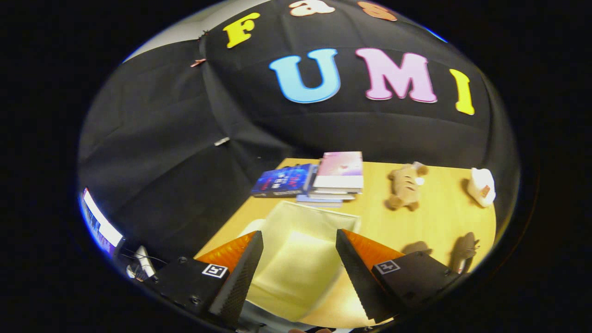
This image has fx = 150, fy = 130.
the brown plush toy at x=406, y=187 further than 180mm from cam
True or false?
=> True.
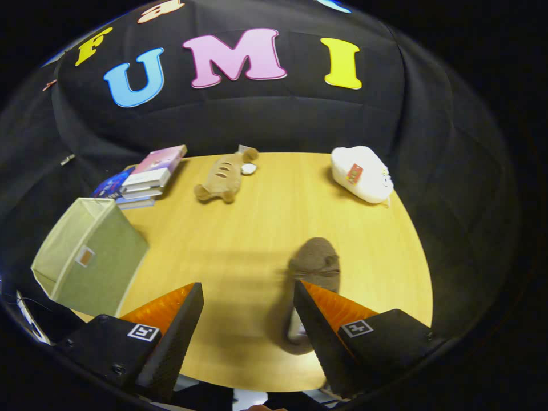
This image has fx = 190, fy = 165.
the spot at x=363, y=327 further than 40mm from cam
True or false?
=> True.
